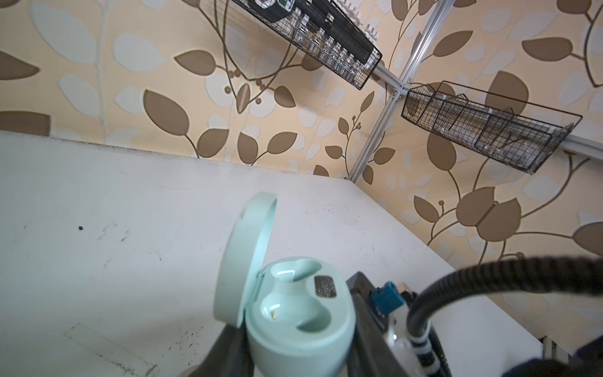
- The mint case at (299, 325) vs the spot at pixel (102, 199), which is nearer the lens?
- The mint case at (299, 325)
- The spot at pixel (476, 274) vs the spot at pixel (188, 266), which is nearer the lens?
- The spot at pixel (476, 274)
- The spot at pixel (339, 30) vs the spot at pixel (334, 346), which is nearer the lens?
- The spot at pixel (334, 346)
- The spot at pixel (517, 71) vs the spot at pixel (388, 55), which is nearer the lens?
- The spot at pixel (517, 71)
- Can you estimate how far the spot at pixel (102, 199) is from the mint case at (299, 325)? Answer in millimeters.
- 406 mm
